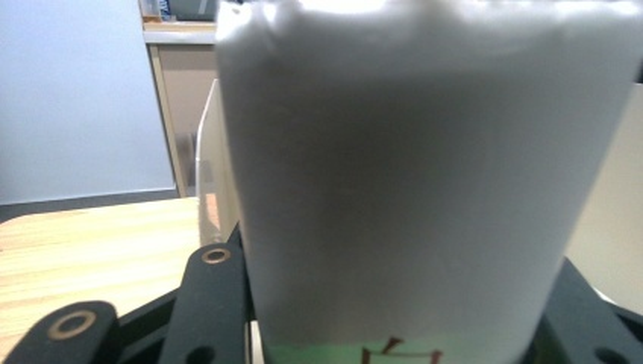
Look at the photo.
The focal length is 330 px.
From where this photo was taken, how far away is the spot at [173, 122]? 141 cm
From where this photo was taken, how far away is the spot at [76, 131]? 130 cm
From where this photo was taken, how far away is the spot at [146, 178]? 148 cm
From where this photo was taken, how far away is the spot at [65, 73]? 121 cm
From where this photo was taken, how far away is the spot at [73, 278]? 28 cm
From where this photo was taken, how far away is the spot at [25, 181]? 132 cm
